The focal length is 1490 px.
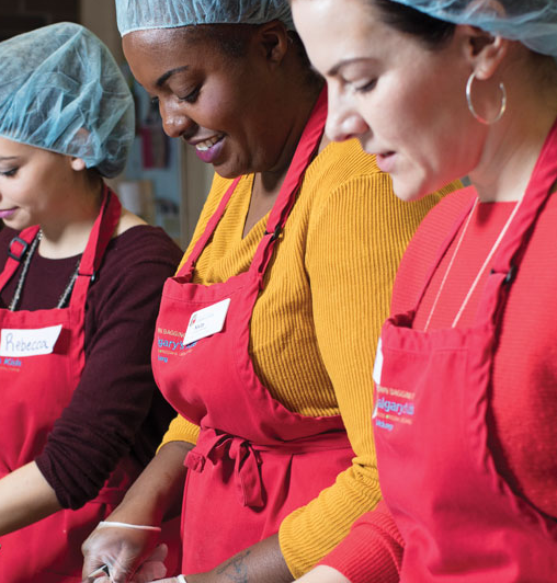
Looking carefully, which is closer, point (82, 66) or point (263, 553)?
point (263, 553)

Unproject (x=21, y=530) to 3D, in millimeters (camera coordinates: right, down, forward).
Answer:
(-409, 381, 2331)

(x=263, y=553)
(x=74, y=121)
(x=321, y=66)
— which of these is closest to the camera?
(x=321, y=66)

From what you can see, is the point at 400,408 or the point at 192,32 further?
the point at 192,32

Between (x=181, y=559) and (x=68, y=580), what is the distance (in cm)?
23

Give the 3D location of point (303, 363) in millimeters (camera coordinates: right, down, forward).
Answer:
(28, 82, 1706)

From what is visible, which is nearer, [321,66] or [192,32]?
[321,66]

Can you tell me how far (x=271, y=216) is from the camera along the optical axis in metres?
1.76

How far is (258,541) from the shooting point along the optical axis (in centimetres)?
176

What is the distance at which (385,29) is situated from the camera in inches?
50.0

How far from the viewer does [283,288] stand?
1.71 m

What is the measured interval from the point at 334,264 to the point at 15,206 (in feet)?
3.05

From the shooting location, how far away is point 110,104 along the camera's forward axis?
2440 mm

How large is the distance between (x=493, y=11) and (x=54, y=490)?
3.75 ft

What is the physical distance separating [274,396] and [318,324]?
0.14 m

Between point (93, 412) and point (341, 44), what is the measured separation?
3.32 ft

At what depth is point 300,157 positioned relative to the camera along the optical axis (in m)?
1.77

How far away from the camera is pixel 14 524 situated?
216 cm

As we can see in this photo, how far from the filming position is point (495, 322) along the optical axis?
126cm

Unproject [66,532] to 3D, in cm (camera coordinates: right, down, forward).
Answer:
(-33, 37, 228)

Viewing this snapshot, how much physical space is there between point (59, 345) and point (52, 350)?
0.05 feet

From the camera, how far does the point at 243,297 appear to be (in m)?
1.75

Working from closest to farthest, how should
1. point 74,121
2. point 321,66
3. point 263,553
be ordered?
point 321,66
point 263,553
point 74,121
